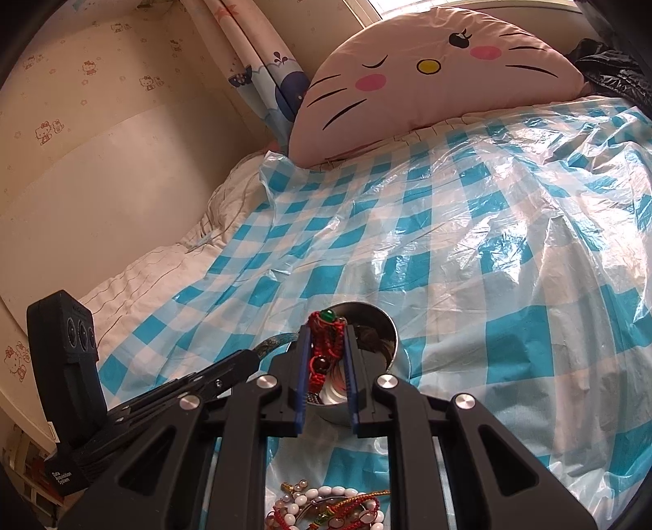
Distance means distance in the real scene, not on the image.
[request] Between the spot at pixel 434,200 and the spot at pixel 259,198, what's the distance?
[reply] 50.2cm
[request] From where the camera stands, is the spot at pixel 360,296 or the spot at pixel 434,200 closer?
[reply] the spot at pixel 360,296
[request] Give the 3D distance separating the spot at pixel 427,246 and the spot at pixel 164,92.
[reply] 122.6cm
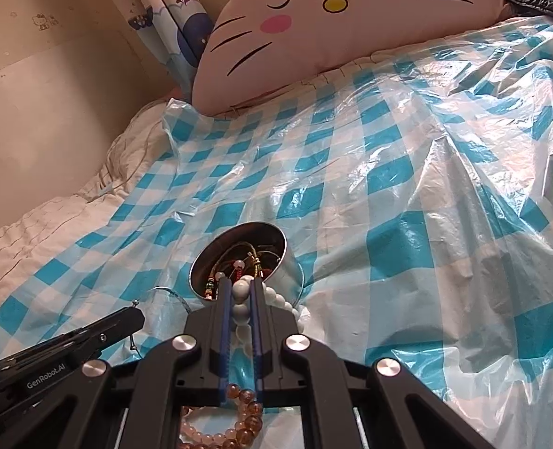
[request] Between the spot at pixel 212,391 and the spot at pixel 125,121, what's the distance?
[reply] 122.1cm
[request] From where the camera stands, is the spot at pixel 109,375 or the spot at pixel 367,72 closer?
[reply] the spot at pixel 109,375
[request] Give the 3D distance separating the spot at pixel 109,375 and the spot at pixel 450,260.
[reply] 21.9cm
